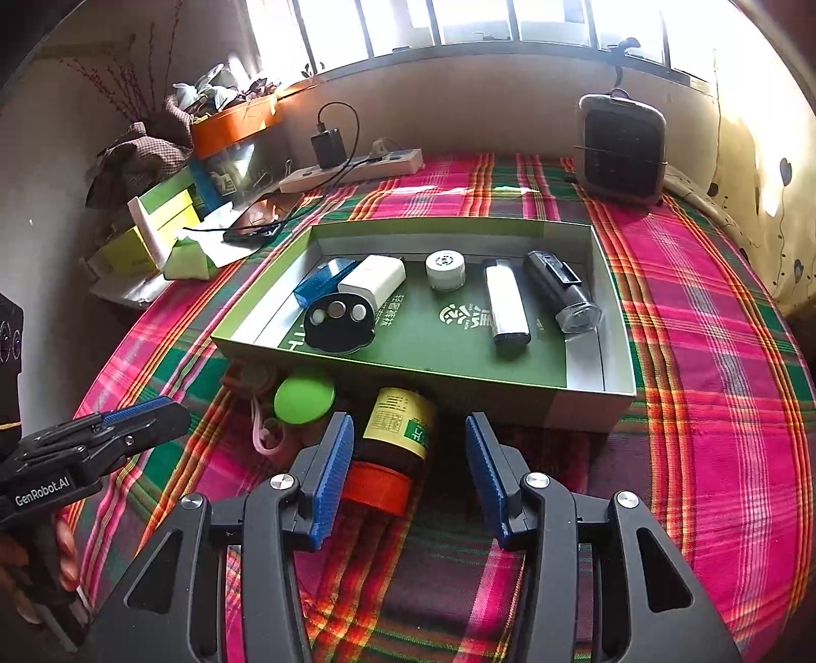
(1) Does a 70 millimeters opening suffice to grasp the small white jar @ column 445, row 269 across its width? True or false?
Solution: True.
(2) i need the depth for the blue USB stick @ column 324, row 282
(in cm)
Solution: 23.0
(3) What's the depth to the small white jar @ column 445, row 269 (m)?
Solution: 0.206
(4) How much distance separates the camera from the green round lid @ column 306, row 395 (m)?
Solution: 0.144
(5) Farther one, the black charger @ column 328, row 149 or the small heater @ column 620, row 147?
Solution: black charger
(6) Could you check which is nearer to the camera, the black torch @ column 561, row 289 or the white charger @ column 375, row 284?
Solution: black torch
